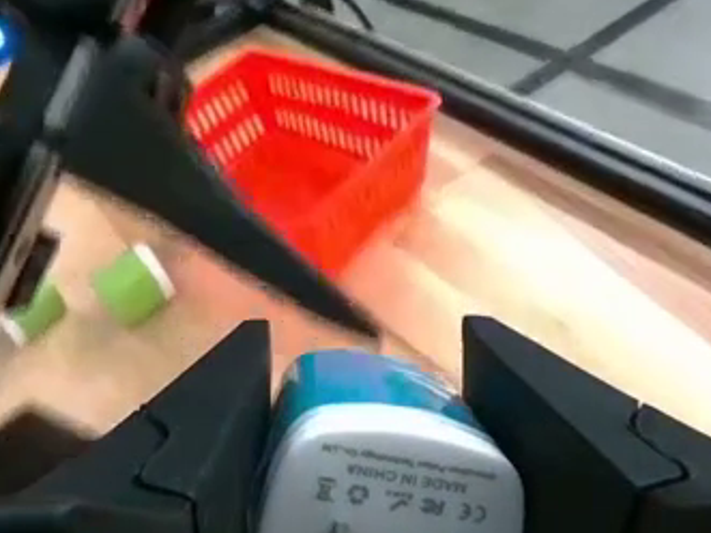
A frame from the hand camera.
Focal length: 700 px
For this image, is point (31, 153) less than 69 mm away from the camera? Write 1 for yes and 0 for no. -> 0
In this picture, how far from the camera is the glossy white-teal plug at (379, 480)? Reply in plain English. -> Its depth is about 77 mm.
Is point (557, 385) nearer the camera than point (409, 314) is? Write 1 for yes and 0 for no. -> 1
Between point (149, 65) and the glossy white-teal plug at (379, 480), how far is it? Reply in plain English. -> Just about 88 mm.
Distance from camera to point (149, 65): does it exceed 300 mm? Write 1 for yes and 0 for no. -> 0
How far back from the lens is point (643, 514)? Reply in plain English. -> Its depth is about 60 mm.
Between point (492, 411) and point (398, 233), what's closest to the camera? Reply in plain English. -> I'd say point (492, 411).
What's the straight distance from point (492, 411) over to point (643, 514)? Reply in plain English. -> Somewhere around 30 mm.
